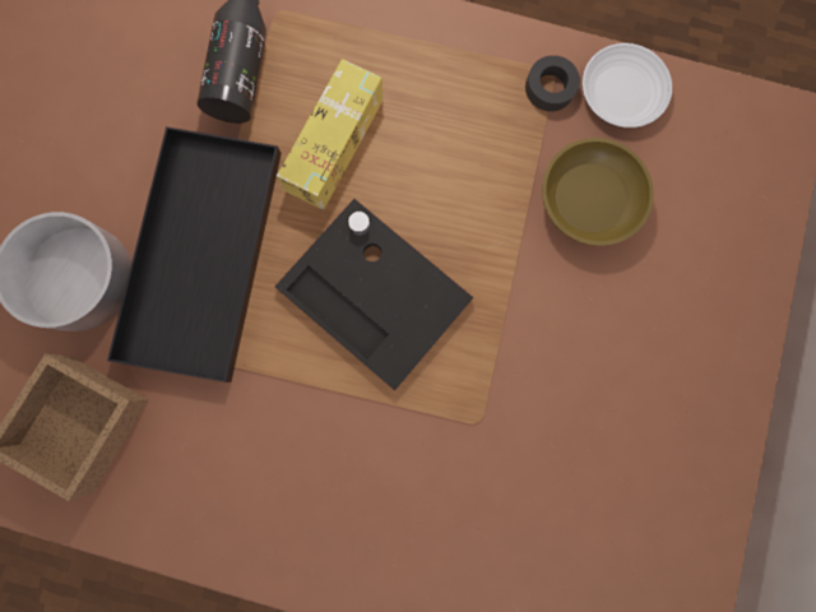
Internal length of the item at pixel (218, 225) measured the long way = 25 centimeters
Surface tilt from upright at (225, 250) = 90 degrees
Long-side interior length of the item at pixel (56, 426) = 9 centimeters
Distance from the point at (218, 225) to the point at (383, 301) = 20 centimeters
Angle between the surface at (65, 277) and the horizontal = 0 degrees
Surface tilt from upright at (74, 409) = 90 degrees
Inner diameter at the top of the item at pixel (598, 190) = 11 centimeters
